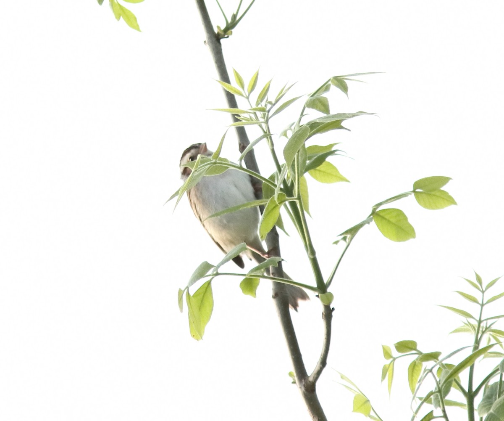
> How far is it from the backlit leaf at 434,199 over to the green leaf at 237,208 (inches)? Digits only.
5.3
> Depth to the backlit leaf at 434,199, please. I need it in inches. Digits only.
23.6
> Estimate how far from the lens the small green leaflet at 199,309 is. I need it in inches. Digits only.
23.6
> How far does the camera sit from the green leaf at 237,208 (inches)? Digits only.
22.1
